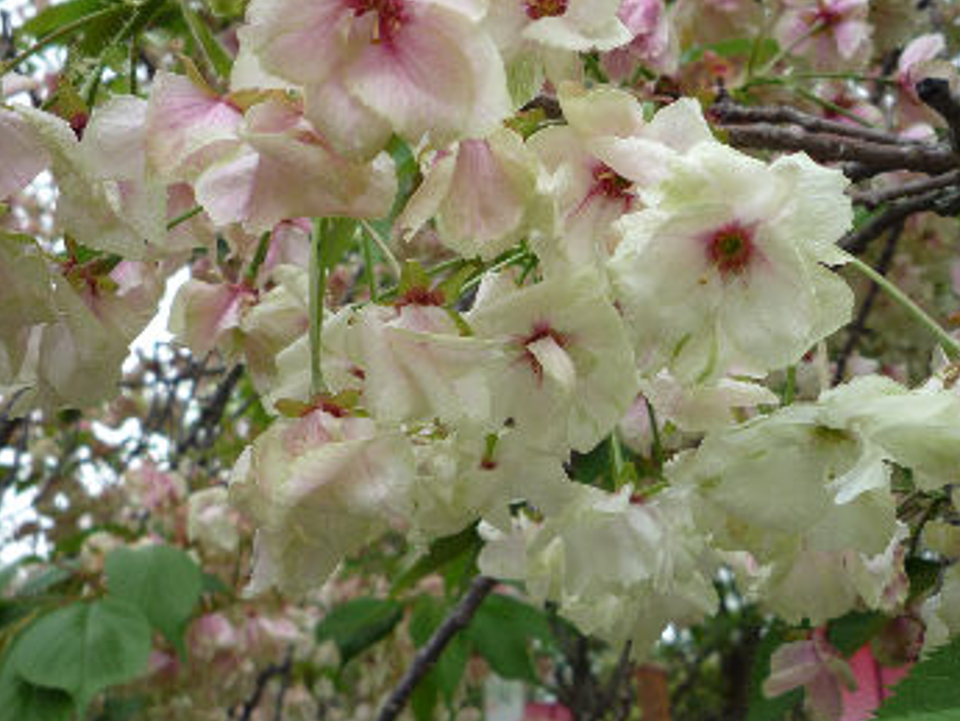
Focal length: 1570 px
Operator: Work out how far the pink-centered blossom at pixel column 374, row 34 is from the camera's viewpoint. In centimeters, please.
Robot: 25.5 cm
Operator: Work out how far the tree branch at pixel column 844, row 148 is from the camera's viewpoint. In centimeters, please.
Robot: 39.1 cm
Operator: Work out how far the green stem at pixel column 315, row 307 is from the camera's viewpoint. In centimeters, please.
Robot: 27.7 cm
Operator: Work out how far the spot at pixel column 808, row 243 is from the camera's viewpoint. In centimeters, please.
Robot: 26.6 cm
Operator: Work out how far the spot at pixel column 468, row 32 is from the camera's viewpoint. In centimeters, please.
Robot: 25.6 cm
